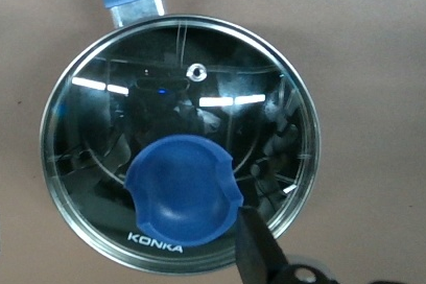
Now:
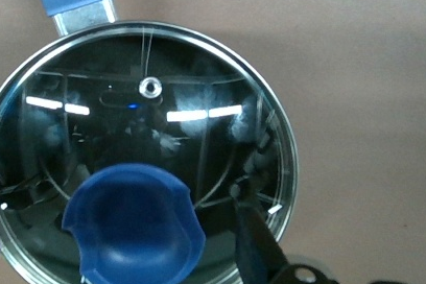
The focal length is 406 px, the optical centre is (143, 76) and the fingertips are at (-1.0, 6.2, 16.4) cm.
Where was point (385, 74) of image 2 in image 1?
[399, 68]
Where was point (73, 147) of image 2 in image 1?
[124, 122]
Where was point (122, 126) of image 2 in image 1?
[171, 105]
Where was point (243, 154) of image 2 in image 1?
[266, 137]
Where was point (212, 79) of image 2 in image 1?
[249, 69]
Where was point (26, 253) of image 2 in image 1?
[79, 213]
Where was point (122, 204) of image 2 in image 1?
[174, 168]
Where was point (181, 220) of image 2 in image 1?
[222, 184]
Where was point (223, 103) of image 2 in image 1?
[258, 88]
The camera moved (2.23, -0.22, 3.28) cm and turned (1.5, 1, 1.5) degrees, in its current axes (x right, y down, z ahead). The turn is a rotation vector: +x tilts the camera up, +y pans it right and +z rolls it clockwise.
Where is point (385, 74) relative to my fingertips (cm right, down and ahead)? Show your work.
Same point in image 1: (399, 68)
Lens distortion: small
With the camera's turn undone = (399, 68) rotated by (-1.5, -1, -1.5) degrees = (389, 72)
Shift in x = 389 - 385 = 4 px, too small to triangulate
Depth by eye: about 29.2 cm
Right of the camera: about 17.6 cm
Down from the camera: about -0.1 cm
Offset = (right, down, depth) - fingertips = (17.6, -0.1, 29.2) - (-1.0, 6.2, 16.4) = (18.6, -6.3, 12.8) cm
Between the fingers? no
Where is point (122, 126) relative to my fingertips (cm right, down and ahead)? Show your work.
Same point in image 1: (171, 105)
Lens distortion: small
With the camera's turn undone = (171, 105) rotated by (-1.5, -1, -1.5) degrees = (165, 115)
Shift in x = 165 - 122 = 43 px
Pixels from centre = 165 - 143 = 22 px
Depth = (focal length * move right - pixels from centre * move ahead) / shift = (406 * 2.23 - 22 * 3.28) / 43 = (905.38 - 72.16) / 43 = 833.22 / 43 = 19.4 cm
Right of the camera = (x - centre x) * depth / focal length = (122 - 143) * 19.4 / 406 = -1.0 cm
Down from the camera = (y - centre y) * depth / focal length = (126 - 76) * 19.4 / 406 = 2.4 cm
Offset = (right, down, depth) - fingertips = (-1.0, 2.4, 19.4) - (-1.0, 6.2, 16.4) = (0.0, -3.8, 3.0) cm
Between the fingers? no
